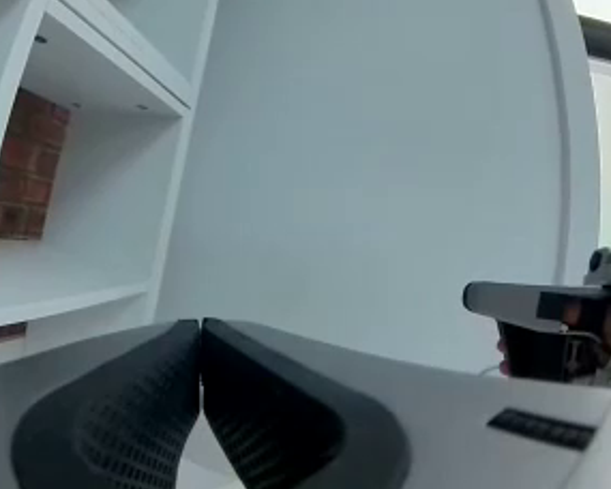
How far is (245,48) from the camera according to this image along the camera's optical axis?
0.72m

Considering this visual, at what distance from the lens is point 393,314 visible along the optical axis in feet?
2.42

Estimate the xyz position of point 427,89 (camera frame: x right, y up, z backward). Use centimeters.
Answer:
(29.4, 33.0, -69.7)

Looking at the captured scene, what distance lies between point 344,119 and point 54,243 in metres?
0.64

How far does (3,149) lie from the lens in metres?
0.36

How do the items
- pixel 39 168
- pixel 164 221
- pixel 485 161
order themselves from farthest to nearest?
pixel 485 161
pixel 39 168
pixel 164 221

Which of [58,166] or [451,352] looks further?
[451,352]

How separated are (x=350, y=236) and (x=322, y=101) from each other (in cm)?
31.0

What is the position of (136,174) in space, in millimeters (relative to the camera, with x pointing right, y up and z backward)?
(-233, 91, -401)

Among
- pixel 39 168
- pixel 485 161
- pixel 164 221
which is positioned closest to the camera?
pixel 164 221

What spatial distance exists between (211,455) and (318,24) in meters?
1.12

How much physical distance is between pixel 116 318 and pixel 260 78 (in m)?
0.63

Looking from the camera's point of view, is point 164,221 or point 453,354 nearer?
point 164,221

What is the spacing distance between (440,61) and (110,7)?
72.8 centimetres

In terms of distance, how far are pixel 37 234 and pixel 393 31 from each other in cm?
91.9

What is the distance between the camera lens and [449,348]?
2.407ft

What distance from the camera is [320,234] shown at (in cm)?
73.5

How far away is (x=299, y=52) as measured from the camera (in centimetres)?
71.0

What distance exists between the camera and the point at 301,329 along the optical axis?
751mm

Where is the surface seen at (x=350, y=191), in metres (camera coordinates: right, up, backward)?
(0.099, 0.111, -0.723)

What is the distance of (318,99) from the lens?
71.4 cm

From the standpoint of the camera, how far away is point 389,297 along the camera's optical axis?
734mm
